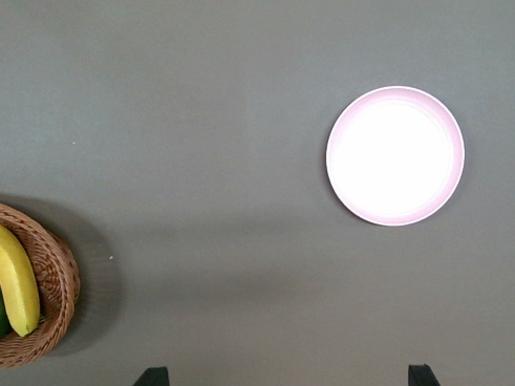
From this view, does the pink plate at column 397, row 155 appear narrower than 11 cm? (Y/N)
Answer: N.
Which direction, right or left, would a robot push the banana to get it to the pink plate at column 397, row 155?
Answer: right
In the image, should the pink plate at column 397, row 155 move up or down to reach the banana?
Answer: down
